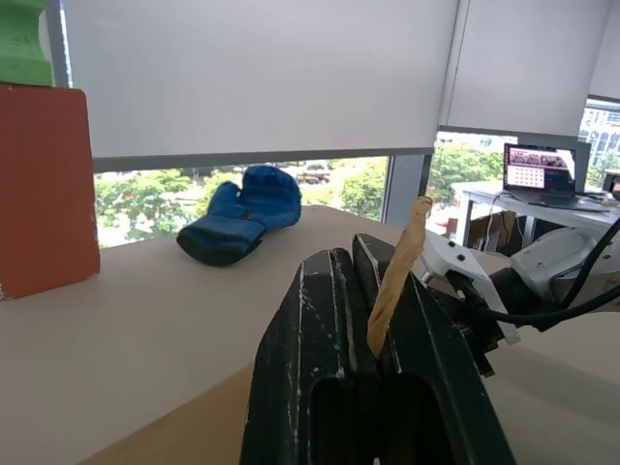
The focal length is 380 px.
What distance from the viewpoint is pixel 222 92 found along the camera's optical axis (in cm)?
82.2

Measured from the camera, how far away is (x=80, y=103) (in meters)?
0.441

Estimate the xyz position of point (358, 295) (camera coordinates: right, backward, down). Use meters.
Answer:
(0.008, -0.070, 0.012)

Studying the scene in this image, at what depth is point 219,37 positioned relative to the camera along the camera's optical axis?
2.561 feet

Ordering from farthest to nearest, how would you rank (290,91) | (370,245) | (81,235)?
(290,91), (81,235), (370,245)

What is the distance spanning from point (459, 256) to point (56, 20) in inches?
26.35

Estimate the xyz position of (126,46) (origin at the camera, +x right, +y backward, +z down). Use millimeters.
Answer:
(-322, -661, -322)

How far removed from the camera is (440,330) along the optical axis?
0.061 m

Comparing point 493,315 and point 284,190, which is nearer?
point 493,315

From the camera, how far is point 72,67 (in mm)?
613

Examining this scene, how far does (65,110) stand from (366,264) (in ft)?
1.574

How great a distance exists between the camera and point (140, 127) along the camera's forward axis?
0.722 metres

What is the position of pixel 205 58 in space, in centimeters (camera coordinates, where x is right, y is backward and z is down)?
(-21.5, -77.4, -35.0)

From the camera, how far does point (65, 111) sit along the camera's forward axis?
430 millimetres

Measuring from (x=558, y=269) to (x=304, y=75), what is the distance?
2.726 ft

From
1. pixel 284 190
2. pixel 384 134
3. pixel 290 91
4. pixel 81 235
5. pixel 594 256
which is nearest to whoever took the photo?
pixel 594 256

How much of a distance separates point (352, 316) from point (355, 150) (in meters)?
1.158

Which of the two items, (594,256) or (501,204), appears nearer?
(594,256)

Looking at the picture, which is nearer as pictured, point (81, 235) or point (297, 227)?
point (81, 235)

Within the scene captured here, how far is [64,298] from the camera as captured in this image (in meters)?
0.451

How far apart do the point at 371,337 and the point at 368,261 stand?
0.062ft

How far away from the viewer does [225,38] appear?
0.789m

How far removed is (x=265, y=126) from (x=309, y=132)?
147 mm
